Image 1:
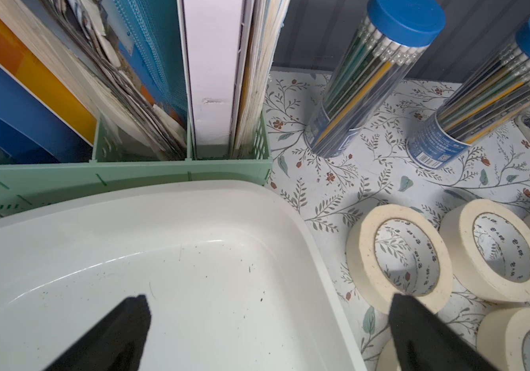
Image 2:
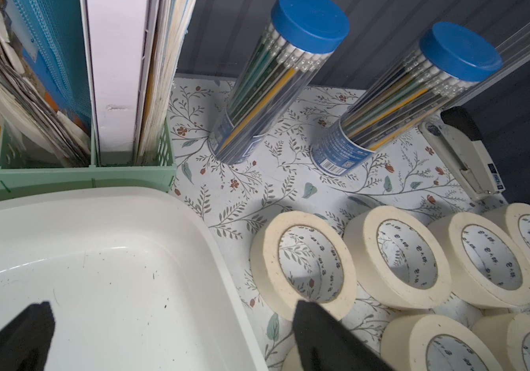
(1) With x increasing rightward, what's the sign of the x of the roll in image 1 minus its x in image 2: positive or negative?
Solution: Positive
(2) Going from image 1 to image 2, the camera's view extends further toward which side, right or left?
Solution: Right
